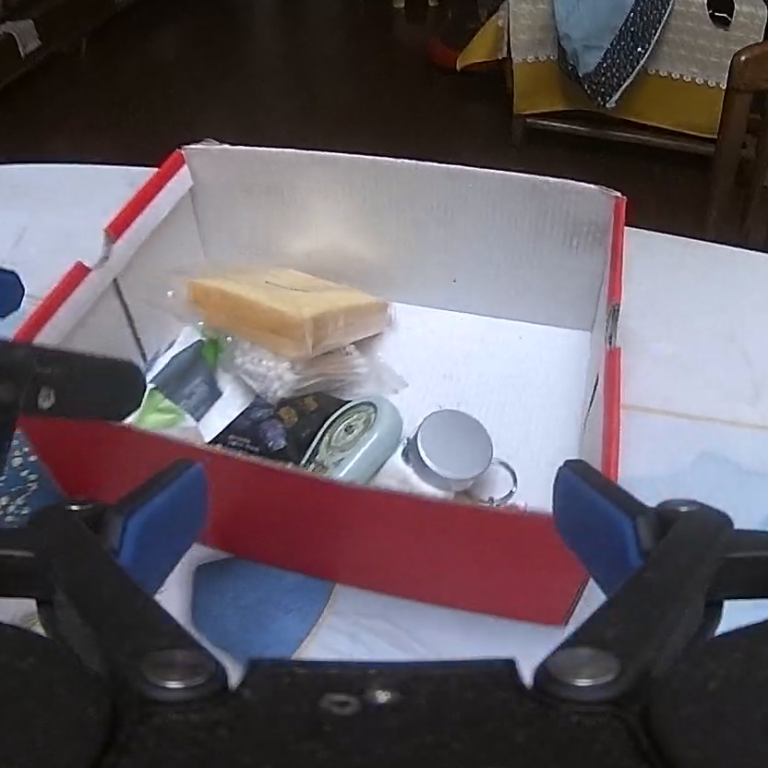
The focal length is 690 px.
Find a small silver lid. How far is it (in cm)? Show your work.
Position in the image: (451, 443)
Edges: (425, 417), (481, 474)
Size in the image = √((481 - 425)² + (474 - 417)²) = 80 px
True size ≈ 4.0 cm
Depth = focal length × true size / size in the image = 690 × 4.0 / 80 = 34.5 cm
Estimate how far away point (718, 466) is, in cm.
35.7
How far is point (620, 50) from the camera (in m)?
1.569
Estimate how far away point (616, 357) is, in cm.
28.1
